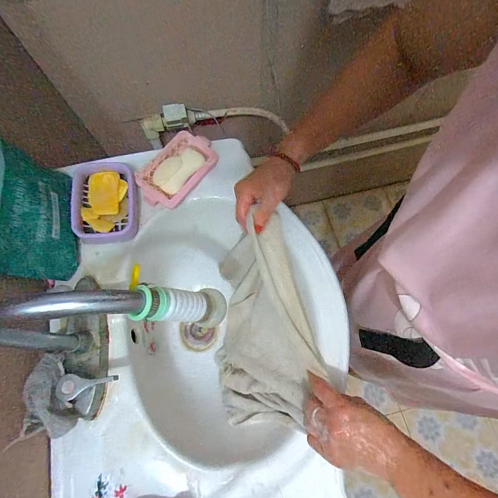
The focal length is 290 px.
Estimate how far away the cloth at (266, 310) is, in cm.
44.0
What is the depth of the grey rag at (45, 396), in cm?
34.1
